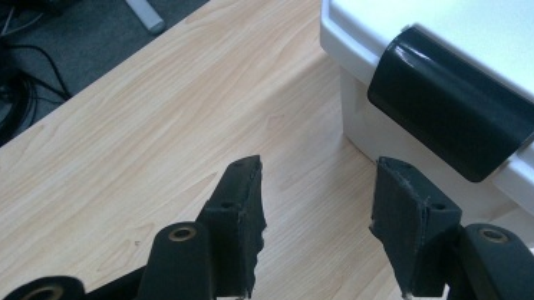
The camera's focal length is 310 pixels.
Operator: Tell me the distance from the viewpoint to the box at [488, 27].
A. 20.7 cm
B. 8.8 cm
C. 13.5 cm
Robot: C. 13.5 cm
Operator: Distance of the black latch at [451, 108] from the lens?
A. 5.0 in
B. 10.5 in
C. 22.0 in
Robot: A. 5.0 in
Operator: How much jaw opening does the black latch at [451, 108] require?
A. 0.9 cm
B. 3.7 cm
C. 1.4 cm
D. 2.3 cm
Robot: B. 3.7 cm
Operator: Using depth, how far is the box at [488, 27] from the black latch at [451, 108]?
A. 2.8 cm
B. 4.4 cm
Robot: B. 4.4 cm
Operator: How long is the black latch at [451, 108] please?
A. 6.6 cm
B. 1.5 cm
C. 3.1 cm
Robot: A. 6.6 cm
